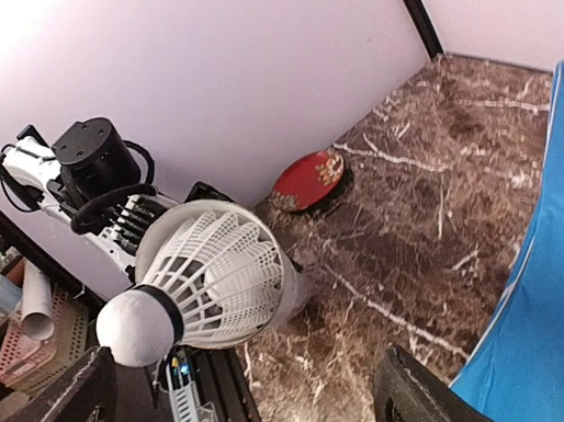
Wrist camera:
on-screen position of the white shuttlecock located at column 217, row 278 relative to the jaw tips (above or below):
Above
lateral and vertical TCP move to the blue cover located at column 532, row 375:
26.7 cm right; 18.1 cm down
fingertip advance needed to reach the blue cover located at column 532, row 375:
7.9 cm
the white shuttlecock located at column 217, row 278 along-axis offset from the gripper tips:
5.1 cm
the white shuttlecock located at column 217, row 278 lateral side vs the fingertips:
Left
